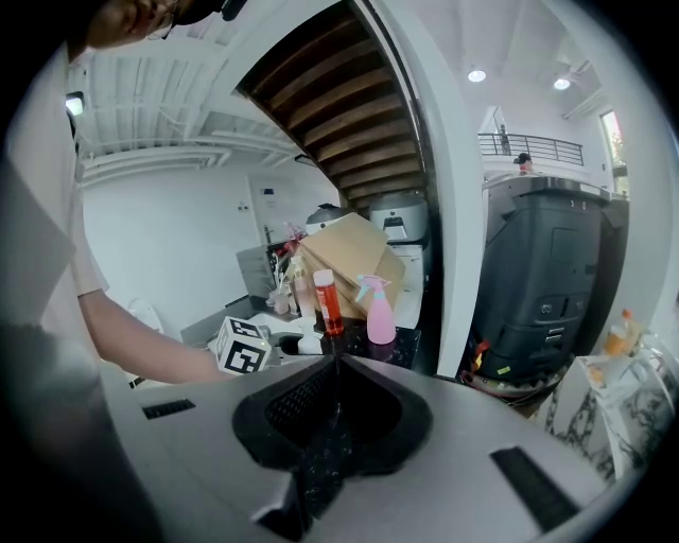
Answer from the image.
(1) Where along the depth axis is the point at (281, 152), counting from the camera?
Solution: 224.8 centimeters.
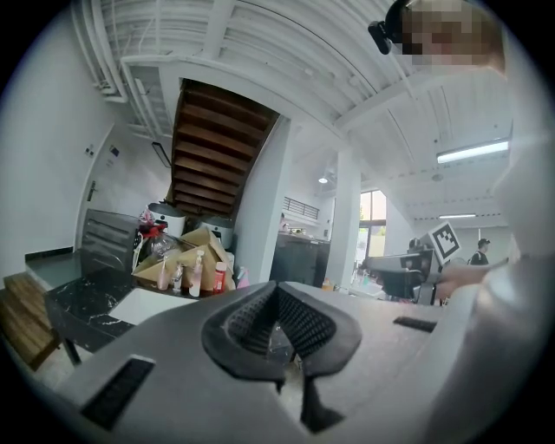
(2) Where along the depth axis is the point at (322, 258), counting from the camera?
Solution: 160.0 centimeters.
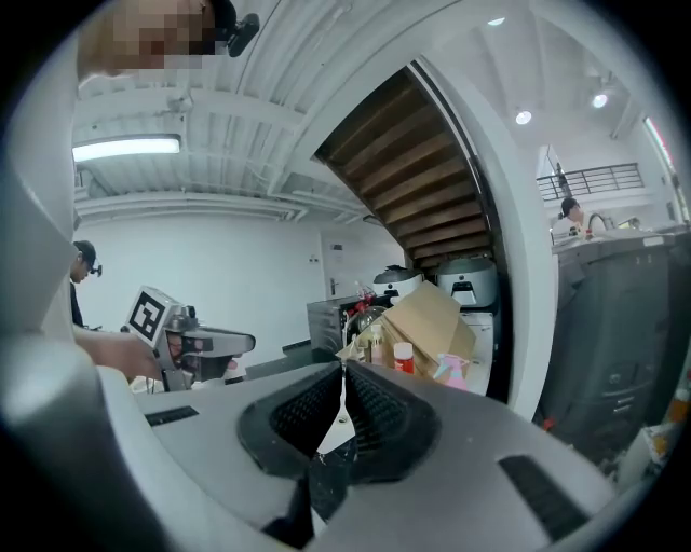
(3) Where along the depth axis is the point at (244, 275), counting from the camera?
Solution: 229.2 centimeters.
